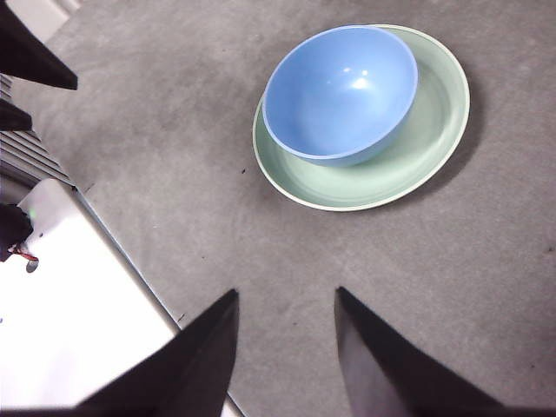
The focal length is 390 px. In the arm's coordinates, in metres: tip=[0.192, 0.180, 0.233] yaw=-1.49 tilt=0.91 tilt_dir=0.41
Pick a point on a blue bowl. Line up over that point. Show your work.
Blue bowl: at (340, 93)
Going straight down, the gripper lands at: (390, 365)
Offset right in the picture ≈ -0.015 m
Offset up in the picture ≈ 0.252 m
Picture right, in the arm's axes = (cos(yaw), sin(yaw)) = (cos(-1.49), sin(-1.49)) = (0.081, -0.997)
Picture up, in the arm's axes = (-sin(yaw), cos(yaw)) = (0.997, 0.081)
Move = offset right × picture right + offset up × picture up = -0.015 × (0.081, -0.997) + 0.252 × (0.997, 0.081) = (0.250, 0.035) m
Goal = tip + move = (0.192, 0.180) + (0.250, 0.035) = (0.442, 0.215) m
Distance to move = √(0.250² + 0.035²) = 0.252 m
Lined up to begin with (within 0.02 m)? 0.252 ≥ 0.02, so no
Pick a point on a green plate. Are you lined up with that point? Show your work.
Green plate: at (431, 134)
Going straight down, the gripper lands at: (390, 365)
Offset right in the picture ≈ 0.060 m
Offset up in the picture ≈ 0.189 m
Picture right, in the arm's axes = (cos(yaw), sin(yaw)) = (cos(-1.49), sin(-1.49)) = (0.081, -0.997)
Picture up, in the arm's axes = (-sin(yaw), cos(yaw)) = (0.997, 0.081)
Move = offset right × picture right + offset up × picture up = 0.060 × (0.081, -0.997) + 0.189 × (0.997, 0.081) = (0.193, -0.045) m
Goal = tip + move = (0.192, 0.180) + (0.193, -0.045) = (0.385, 0.135) m
Distance to move = √(0.193² + (-0.045)²) = 0.198 m
Lined up (within 0.02 m)? 0.198 ≥ 0.02, so no
